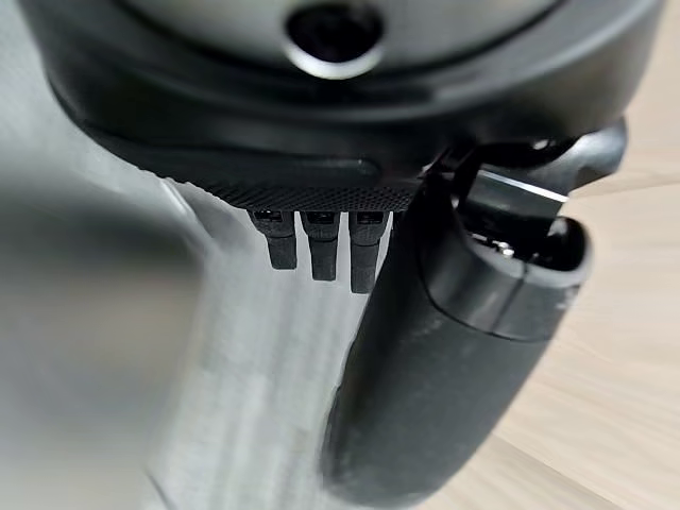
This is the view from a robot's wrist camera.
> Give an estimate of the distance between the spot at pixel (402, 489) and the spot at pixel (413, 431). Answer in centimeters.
2.2 cm
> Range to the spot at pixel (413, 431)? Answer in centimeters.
7.3 cm
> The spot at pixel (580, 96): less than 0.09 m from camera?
yes
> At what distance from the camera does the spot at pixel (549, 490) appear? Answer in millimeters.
463 mm
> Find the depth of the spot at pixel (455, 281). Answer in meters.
0.057 m
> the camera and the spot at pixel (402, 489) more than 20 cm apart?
no
